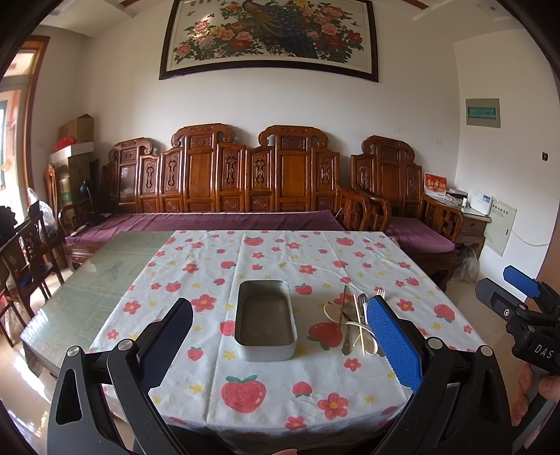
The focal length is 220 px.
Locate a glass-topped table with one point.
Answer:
(93,280)

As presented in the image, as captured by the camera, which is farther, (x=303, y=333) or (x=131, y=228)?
(x=131, y=228)

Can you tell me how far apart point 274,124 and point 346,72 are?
0.753 m

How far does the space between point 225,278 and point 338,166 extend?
1284mm

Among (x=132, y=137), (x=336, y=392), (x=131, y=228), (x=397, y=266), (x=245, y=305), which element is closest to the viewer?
(x=336, y=392)

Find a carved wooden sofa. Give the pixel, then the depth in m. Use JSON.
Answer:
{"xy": [227, 182], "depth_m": 1.537}

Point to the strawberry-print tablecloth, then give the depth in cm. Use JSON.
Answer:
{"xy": [280, 385], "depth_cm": 33.0}

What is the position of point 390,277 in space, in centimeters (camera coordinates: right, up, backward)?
(37.5, -13.3, -65.5)

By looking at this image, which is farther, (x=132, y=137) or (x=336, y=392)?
(x=132, y=137)

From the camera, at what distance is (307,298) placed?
0.568 meters

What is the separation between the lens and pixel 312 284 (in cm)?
62.5

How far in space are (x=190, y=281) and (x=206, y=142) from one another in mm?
1243

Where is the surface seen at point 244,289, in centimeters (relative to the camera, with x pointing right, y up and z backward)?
(-9.0, -13.4, -54.5)

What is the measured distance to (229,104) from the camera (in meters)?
1.391

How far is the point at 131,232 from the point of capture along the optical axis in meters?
0.916

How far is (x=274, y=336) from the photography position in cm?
44.4

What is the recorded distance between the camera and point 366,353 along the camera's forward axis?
1.287 ft

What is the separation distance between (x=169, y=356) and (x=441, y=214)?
1.802 metres

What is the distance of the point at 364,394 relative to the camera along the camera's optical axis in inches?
11.80

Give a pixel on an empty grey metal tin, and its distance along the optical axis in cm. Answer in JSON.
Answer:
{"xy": [266, 320], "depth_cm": 49.0}

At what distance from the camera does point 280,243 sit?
85.7 cm
